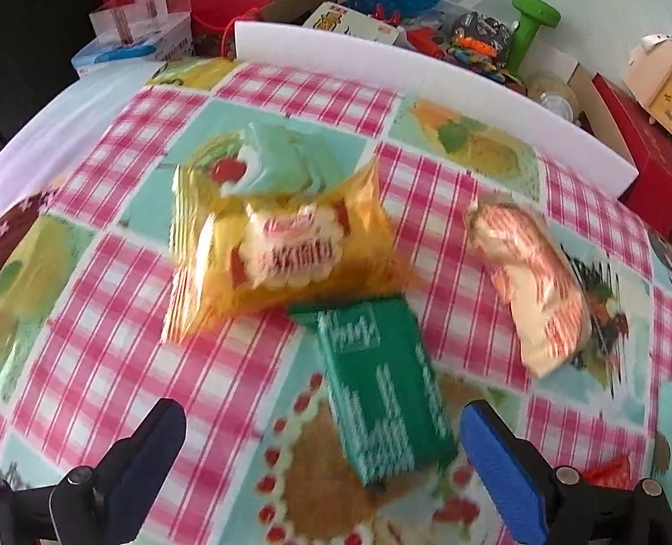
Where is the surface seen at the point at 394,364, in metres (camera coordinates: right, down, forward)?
(0.022, 0.034, 0.127)

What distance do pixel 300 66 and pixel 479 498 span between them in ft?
1.114

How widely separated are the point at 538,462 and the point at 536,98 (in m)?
0.388

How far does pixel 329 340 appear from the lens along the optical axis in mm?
129

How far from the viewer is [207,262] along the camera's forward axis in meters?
0.126

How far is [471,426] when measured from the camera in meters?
0.098

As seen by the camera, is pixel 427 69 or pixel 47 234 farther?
pixel 427 69

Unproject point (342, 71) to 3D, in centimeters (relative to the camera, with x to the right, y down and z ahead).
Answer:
(0.8, -17.6, 26.7)

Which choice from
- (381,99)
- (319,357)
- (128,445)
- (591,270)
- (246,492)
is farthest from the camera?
(381,99)

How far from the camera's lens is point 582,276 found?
0.190m

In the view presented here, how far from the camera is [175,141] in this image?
19.7 cm

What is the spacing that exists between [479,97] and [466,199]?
0.120m

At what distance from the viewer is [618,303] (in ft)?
0.609

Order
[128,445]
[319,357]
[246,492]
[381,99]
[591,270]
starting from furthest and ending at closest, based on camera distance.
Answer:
[381,99] → [591,270] → [319,357] → [246,492] → [128,445]

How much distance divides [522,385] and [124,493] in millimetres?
175

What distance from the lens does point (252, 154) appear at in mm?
197

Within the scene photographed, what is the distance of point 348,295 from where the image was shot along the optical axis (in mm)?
143

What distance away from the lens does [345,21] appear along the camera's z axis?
329 millimetres

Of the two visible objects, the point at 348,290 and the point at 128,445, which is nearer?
the point at 128,445

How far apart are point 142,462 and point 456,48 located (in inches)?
19.15

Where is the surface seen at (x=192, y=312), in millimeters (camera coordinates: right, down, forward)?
(-57, 15, 131)

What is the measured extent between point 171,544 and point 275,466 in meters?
0.061
